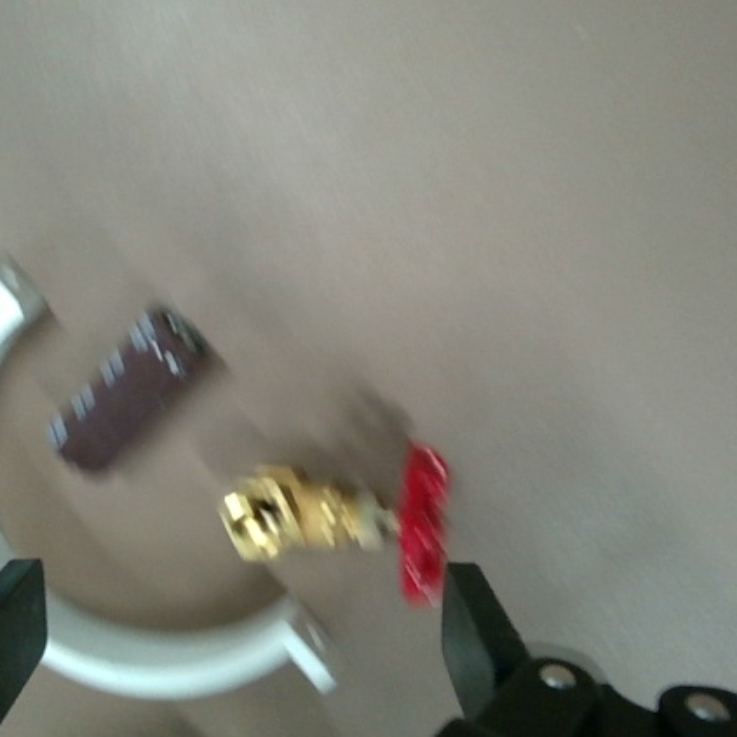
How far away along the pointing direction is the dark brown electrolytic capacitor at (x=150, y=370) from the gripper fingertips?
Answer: 8.0cm
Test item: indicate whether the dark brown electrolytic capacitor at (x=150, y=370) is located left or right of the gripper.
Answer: Left
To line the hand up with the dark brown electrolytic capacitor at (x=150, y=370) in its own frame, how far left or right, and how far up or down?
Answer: Left by 3.8cm, up by 4.6cm
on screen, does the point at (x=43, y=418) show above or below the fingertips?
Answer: Above
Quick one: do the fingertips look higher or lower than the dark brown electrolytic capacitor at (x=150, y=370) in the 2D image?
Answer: Lower
